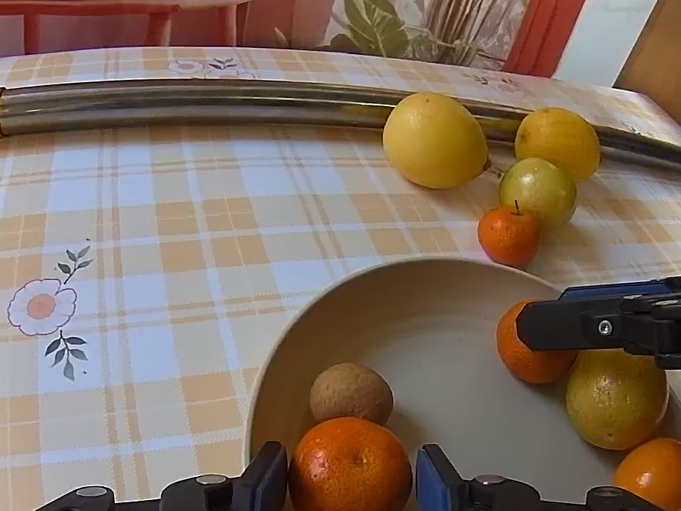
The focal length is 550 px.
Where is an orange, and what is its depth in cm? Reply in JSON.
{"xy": [352, 468], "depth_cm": 14.0}
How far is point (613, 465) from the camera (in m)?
0.216
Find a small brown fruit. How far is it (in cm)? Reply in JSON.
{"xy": [352, 392], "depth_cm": 18.2}
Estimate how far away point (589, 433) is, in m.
0.208
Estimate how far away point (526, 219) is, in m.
0.279
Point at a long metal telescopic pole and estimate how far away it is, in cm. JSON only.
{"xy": [184, 100], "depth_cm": 29.3}
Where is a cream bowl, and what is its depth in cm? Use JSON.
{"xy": [359, 278], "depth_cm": 21.7}
